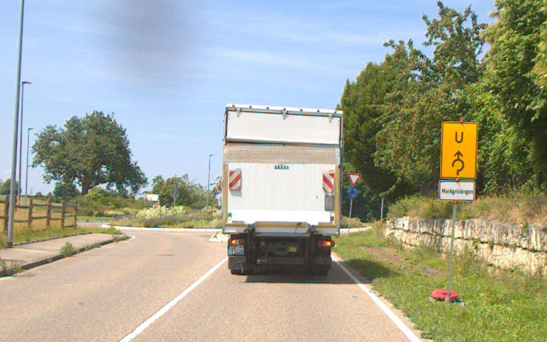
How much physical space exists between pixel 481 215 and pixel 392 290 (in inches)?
335

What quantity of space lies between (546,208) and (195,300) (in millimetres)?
8033

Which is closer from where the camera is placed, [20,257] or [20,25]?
[20,257]

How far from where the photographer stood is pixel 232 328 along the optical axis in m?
11.9

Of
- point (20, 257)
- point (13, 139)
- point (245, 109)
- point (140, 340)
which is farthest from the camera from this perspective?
point (13, 139)

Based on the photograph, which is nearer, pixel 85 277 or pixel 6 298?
pixel 6 298

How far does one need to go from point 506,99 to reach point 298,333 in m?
10.2

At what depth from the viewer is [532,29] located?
765 inches

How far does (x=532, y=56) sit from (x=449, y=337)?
32.6ft

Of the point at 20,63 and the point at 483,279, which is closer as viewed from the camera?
the point at 483,279

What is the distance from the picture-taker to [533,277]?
17.2 m

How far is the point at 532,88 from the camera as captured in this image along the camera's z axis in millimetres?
18732

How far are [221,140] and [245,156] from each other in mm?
589

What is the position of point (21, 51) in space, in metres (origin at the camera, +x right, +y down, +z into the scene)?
(-7.62, -3.45, 27.57)

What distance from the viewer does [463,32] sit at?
94.5 ft

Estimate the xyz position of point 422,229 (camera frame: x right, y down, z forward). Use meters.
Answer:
(5.44, 2.04, 32.31)

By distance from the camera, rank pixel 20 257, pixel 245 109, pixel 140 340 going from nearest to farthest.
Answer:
pixel 140 340 → pixel 245 109 → pixel 20 257

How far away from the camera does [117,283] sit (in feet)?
60.6

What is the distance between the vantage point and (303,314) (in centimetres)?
1350

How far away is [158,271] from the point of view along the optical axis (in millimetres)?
22236

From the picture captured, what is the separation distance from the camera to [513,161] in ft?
80.7

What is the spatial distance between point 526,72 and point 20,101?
15637 mm

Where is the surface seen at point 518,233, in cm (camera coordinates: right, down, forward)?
(541, 130, 1939)
